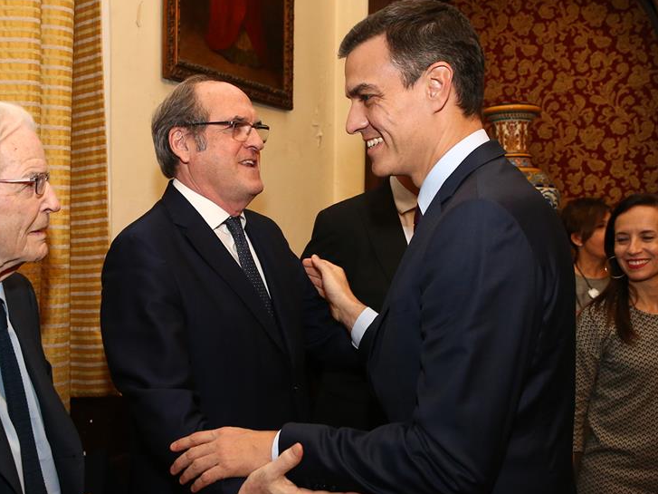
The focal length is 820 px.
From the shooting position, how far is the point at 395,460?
1650mm

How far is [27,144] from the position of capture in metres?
1.89

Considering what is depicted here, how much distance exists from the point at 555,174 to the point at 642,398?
305cm

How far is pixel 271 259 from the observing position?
2.54m

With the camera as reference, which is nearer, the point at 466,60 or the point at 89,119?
the point at 466,60

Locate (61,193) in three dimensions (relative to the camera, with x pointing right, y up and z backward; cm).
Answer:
(-92, 18, -280)

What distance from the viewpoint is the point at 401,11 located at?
1948 millimetres

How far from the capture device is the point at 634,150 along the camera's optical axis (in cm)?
583

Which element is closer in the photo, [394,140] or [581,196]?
[394,140]

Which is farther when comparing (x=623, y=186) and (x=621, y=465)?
(x=623, y=186)

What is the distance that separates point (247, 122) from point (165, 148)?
266mm

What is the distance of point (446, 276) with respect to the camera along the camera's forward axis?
163cm

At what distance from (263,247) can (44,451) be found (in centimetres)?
95

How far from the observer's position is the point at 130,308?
2.13 m

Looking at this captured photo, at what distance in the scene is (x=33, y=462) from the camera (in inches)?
70.0

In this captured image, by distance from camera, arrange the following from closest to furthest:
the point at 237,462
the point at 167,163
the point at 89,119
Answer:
the point at 237,462 < the point at 167,163 < the point at 89,119

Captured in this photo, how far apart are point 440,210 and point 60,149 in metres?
1.56

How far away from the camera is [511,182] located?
176cm

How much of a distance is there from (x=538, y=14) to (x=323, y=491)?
502 cm

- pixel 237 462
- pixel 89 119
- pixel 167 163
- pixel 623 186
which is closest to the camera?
pixel 237 462

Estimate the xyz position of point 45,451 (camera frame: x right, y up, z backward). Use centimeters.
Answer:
(-66, -47, -187)

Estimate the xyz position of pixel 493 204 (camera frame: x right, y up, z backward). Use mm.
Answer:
(320, 83, -1635)

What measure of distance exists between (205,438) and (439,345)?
2.21 ft
